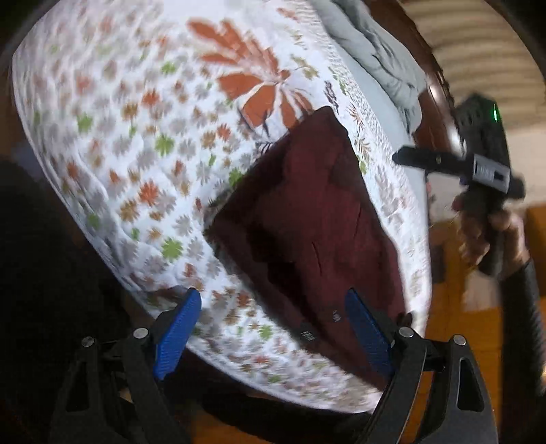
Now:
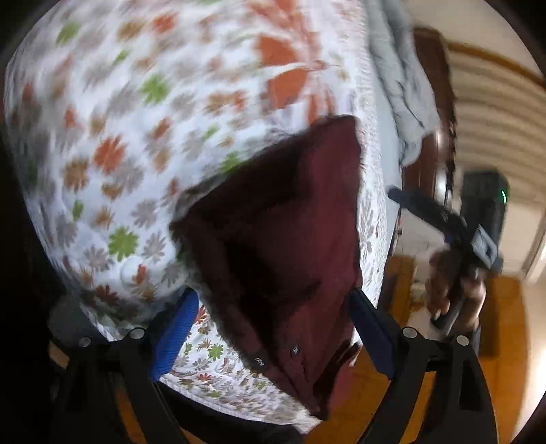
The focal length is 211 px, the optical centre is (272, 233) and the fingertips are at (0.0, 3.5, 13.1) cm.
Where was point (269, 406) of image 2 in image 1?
[337, 391]
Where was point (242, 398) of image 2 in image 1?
[304, 381]
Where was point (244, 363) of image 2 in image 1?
[298, 343]
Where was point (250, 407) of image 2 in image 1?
[317, 392]
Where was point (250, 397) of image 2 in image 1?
[313, 379]
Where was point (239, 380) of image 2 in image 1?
[297, 361]
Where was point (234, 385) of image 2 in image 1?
[293, 367]
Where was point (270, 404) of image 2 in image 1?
[338, 388]
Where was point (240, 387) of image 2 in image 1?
[299, 369]
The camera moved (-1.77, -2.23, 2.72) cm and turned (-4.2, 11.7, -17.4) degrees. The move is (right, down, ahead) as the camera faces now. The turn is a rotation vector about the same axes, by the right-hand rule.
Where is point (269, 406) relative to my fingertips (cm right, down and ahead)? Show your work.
In image 1: (337, 391)
Lens distortion: too large to triangulate
Depth by eye ≈ 19.4 cm
Right of the camera ≈ -0.4 cm
Down from the camera ≈ 21.2 cm
From the fingertips = (right, down, depth) - fingertips = (-0.4, 21.2, 19.4) - (0.0, 3.5, 13.1) = (-0.4, 17.7, 6.3) cm
Between the fingers? no
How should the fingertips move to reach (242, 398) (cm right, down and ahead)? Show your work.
In image 1: (304, 381)
Lens distortion: too large to triangulate
Depth by eye ≈ 14.9 cm
Right of the camera ≈ -2.8 cm
Down from the camera ≈ 15.1 cm
From the fingertips = (right, down, depth) - fingertips = (-2.8, 15.1, 14.9) - (0.0, 3.5, 13.1) = (-2.8, 11.6, 1.8) cm
Between the fingers? no
